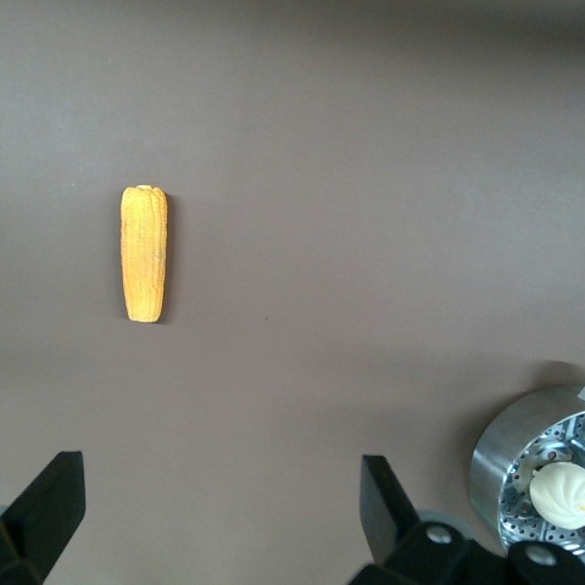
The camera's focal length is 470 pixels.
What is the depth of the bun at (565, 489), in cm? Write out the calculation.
Physical size ≈ 7.8 cm
Edge pixels: (565, 462), (565, 528)
Size in pixels = 528 − 462 = 66 px
Distance from the camera = focal length × physical size / size in pixels = 470 × 7.8 / 66 = 55.5 cm
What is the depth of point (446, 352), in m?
0.584
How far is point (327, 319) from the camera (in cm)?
57.7
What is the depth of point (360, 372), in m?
0.587
